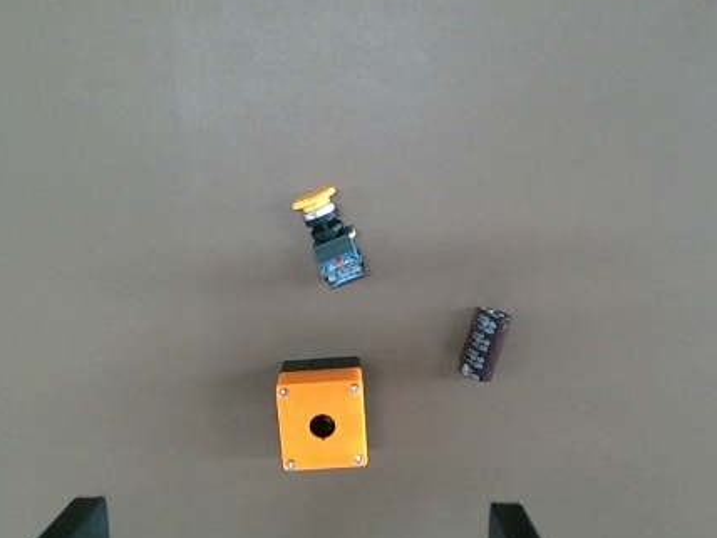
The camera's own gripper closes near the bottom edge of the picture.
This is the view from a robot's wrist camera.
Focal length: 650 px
Query: Distance between end-effector fingertips and the orange cube near (x=320, y=418)? (in centimeters)
Result: 39.6 centimeters
